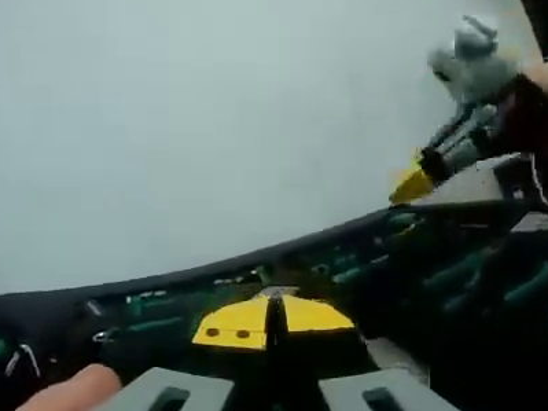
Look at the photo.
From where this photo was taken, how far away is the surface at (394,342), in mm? Approximately 148 mm.
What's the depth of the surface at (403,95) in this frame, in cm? Approximately 81.7 cm.
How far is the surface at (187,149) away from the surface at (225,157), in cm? Approximately 8.8 cm.
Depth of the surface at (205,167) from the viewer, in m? Approximately 0.618 m.
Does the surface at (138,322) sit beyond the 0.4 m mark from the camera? No.
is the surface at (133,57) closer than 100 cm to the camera Yes.
